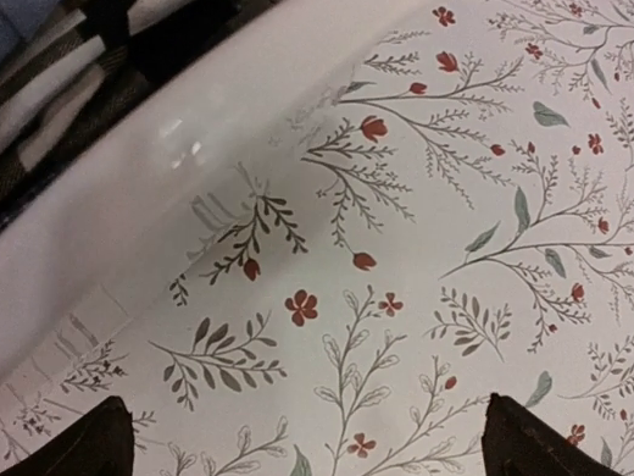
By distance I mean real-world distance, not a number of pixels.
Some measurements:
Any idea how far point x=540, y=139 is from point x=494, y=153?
~4.2cm
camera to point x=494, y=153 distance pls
~23.5cm
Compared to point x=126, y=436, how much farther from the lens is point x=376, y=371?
~11.3cm
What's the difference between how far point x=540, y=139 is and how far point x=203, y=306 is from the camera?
~4.4cm
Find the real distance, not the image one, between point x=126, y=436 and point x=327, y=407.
~12.4cm
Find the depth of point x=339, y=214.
~21.5cm
